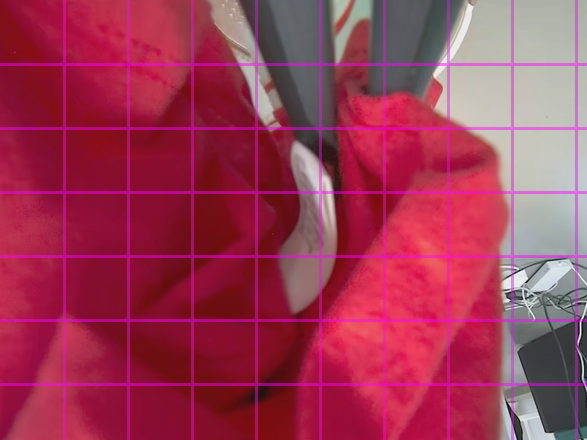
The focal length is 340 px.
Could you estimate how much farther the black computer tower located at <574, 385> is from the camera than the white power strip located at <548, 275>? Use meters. 0.32 meters
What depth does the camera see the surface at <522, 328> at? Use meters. 1.64 meters
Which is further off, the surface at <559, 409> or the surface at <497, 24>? the surface at <559, 409>
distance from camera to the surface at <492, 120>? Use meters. 0.63 meters
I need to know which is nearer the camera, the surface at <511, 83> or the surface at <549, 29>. the surface at <549, 29>
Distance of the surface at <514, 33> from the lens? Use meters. 0.50 meters
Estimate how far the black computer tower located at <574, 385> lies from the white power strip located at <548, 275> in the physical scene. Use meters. 0.82 meters
